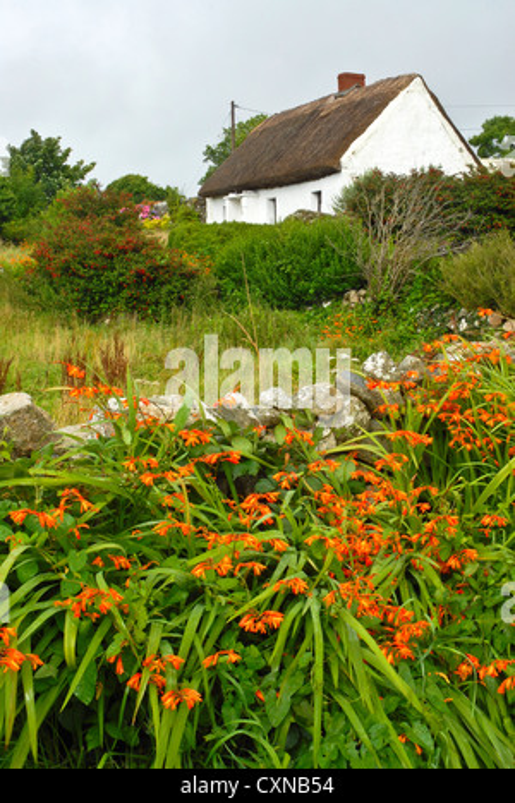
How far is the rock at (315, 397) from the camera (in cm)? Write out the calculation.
Endpoints: (294, 400), (341, 400)
Real span ≈ 27.2 cm
Apparent span = 341 - 294 = 47 px
Focal length ≈ 750 px
Distance = focal length × real span / apparent span = 750 × 27.2 / 47 = 434.0 cm
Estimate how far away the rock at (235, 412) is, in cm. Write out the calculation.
Endpoints: (207, 415), (255, 415)
Real span ≈ 24.8 cm
Apparent span = 255 - 207 = 48 px
Distance = focal length × real span / apparent span = 750 × 24.8 / 48 = 387.5 cm
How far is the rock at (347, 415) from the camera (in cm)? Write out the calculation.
Endpoints: (318, 418), (370, 418)
Real span ≈ 30.1 cm
Apparent span = 370 - 318 = 52 px
Distance = focal length × real span / apparent span = 750 × 30.1 / 52 = 434.1 cm
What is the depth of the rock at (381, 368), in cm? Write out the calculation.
Endpoints: (362, 367), (397, 367)
Real span ≈ 22.3 cm
Apparent span = 397 - 362 = 35 px
Distance = focal length × real span / apparent span = 750 × 22.3 / 35 = 477.9 cm
